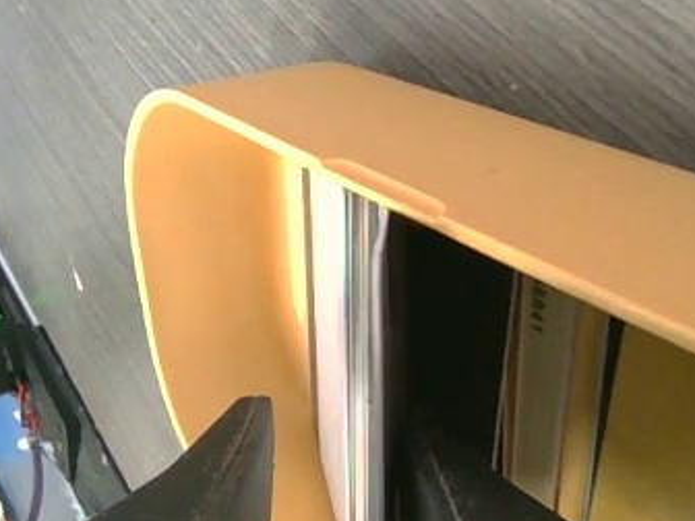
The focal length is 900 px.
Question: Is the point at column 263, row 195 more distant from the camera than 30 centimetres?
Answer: no

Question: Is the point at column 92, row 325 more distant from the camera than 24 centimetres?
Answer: yes

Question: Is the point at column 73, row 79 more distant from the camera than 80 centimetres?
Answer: no

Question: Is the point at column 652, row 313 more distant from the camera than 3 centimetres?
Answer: yes

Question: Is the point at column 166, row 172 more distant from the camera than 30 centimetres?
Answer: no

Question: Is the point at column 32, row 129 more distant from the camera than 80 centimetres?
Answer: no

